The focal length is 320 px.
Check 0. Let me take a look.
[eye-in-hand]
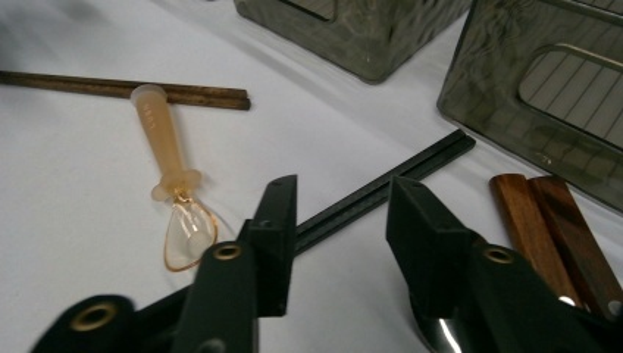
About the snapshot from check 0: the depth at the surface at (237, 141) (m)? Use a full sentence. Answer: The surface at (237, 141) appears at a camera distance of 0.189 m.
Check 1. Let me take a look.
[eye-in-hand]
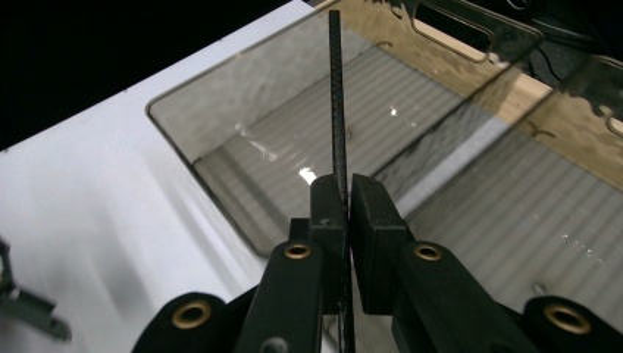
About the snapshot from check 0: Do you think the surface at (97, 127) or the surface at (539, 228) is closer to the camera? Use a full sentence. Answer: In the depth comparison of the surface at (97, 127) and the surface at (539, 228), the closer one is the surface at (539, 228).
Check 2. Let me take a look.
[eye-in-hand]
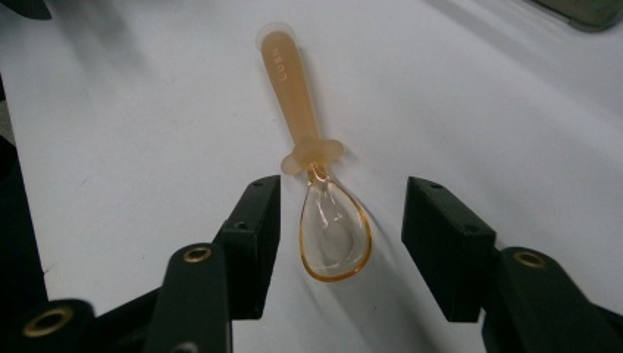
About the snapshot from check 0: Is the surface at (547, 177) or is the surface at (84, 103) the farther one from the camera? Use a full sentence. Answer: Checking the surface at (547, 177) against the surface at (84, 103), the farther from the camera turns out to be the surface at (84, 103).
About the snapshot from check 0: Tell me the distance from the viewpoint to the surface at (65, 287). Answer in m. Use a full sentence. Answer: The distance between the camera and the surface at (65, 287) comes out to 0.150 m.
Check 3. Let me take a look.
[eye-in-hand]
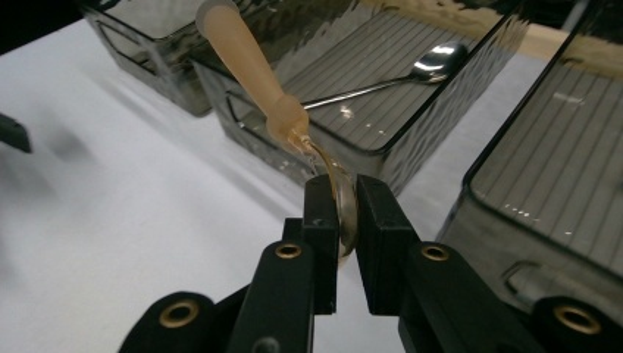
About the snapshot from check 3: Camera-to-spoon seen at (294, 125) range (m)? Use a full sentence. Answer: The camera sees the spoon seen at (294, 125) at a depth of 0.098 m.
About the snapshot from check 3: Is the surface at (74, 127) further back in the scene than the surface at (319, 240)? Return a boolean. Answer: true
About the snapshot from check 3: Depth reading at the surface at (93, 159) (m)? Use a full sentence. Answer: Seen from the camera, the surface at (93, 159) lies at a depth of 0.269 m.
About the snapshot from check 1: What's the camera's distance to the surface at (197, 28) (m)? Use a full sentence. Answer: The surface at (197, 28) lies at roughly 0.446 m from the camera.
